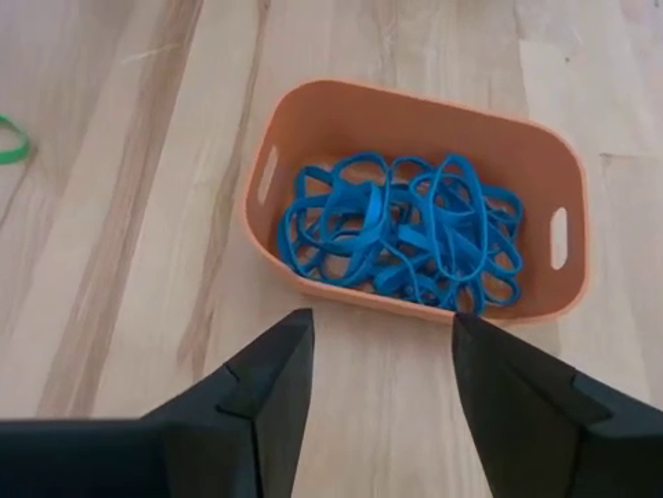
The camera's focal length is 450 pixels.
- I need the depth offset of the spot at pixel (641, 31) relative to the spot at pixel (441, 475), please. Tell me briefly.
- The spot at pixel (641, 31) sits 140 millimetres further back.
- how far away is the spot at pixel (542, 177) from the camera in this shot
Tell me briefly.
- 236 millimetres, roughly.
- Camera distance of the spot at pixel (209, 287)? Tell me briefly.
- That's 238 millimetres.
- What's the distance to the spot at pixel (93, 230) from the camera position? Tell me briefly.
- Close to 246 millimetres.
